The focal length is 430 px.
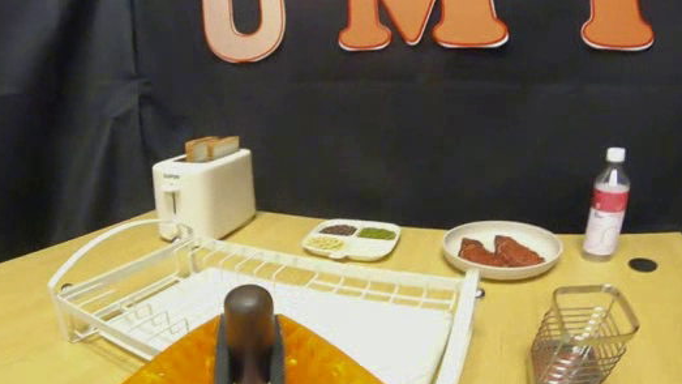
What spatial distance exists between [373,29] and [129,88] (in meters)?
0.686

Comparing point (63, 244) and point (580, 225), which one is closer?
point (63, 244)

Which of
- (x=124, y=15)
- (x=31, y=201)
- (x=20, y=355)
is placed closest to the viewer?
(x=20, y=355)

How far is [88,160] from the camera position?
0.956 metres

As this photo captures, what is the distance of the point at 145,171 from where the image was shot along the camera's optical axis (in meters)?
1.085

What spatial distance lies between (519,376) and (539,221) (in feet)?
1.540

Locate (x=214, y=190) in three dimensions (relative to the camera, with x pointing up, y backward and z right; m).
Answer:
(0.001, -0.665, -0.201)

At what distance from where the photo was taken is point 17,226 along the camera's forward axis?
0.821m

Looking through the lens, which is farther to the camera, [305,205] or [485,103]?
[305,205]

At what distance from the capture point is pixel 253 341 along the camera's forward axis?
0.107 meters

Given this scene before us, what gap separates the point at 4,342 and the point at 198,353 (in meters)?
0.437

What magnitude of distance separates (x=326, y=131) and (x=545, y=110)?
0.448 m

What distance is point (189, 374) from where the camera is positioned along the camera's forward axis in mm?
95

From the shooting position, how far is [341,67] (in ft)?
2.756

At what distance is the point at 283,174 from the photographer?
0.950 metres

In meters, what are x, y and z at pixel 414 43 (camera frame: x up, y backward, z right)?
(0.318, -0.772, 0.151)

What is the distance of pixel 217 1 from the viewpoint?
909 mm

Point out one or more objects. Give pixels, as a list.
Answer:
- spoon (249, 321)
